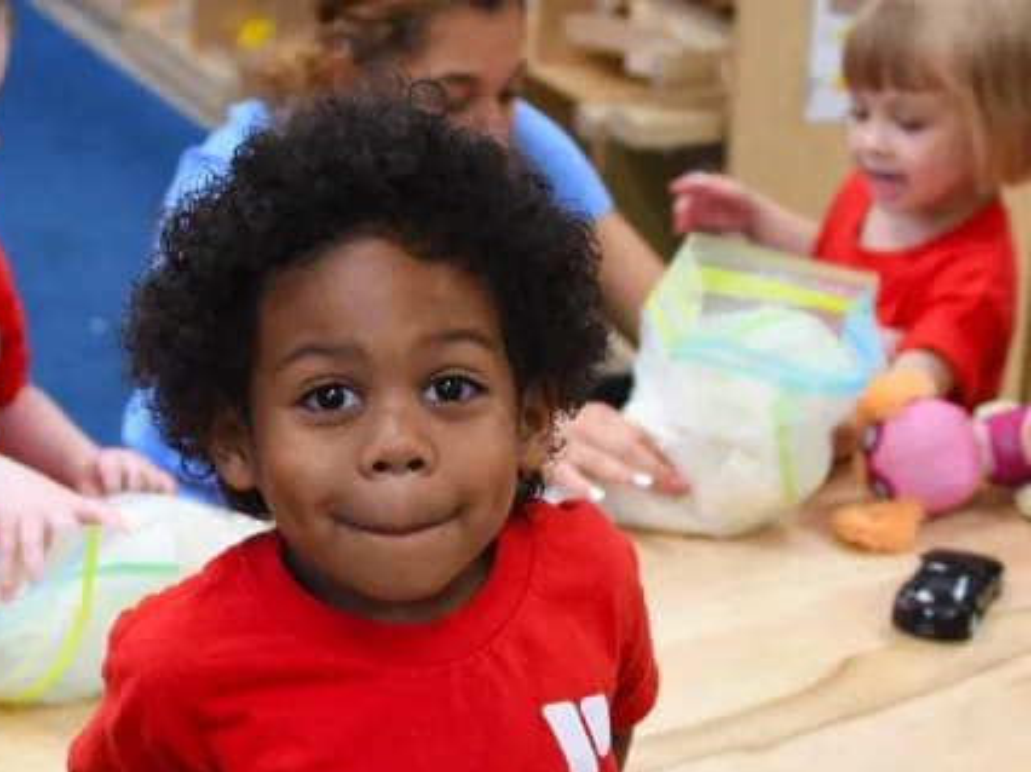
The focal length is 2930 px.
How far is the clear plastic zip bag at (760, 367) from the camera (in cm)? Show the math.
Opposite edges: (768, 247), (703, 536)
Actual span ≈ 15.9 cm
Apparent span = √((768 - 703)² + (536 - 247)²) = 296 px
Depth = focal length · actual span / apparent span = 2930 · 15.9 / 296 = 157.4 cm
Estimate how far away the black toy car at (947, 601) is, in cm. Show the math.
Opposite edges: (895, 593), (1001, 593)
Actual span ≈ 5.4 cm
Apparent span = 1001 - 895 = 106 px
Depth = focal length · actual span / apparent span = 2930 · 5.4 / 106 = 149.3 cm
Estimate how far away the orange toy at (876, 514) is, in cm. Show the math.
Opposite edges: (909, 364), (870, 553)
Actual span ≈ 10.5 cm
Apparent span = √((909 - 870)² + (553 - 364)²) = 193 px
Depth = focal length · actual span / apparent span = 2930 · 10.5 / 193 = 159.4 cm
